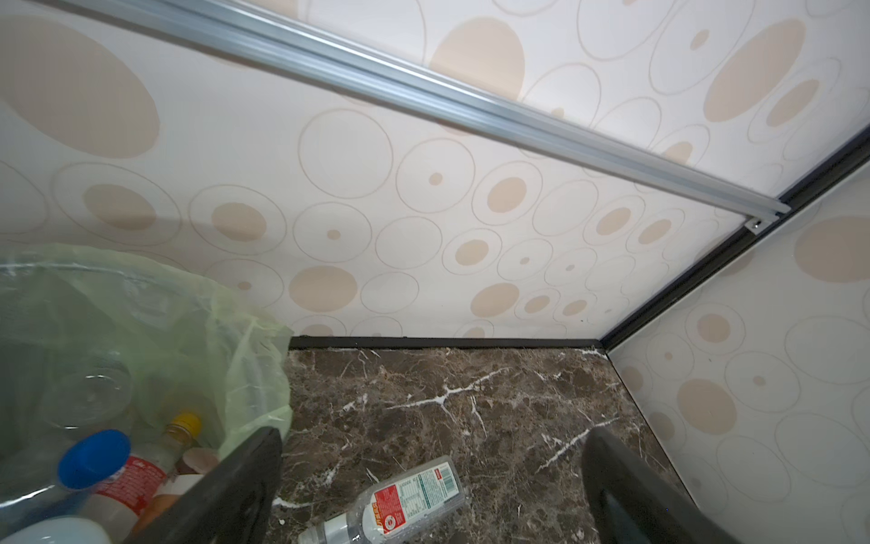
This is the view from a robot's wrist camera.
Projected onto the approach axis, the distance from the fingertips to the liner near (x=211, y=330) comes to 11 centimeters.
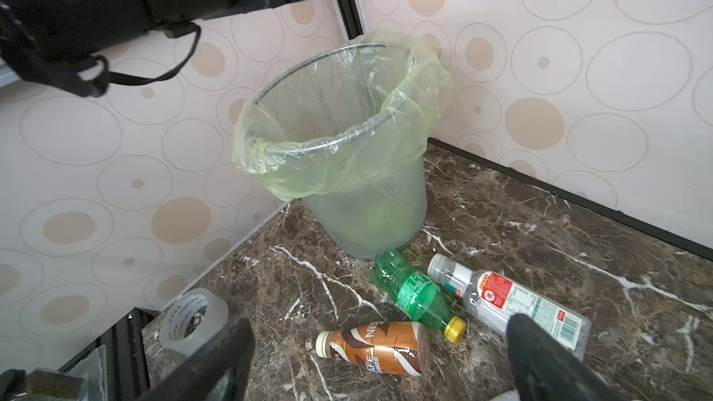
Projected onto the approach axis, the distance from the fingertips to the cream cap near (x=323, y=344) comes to 19 centimeters.
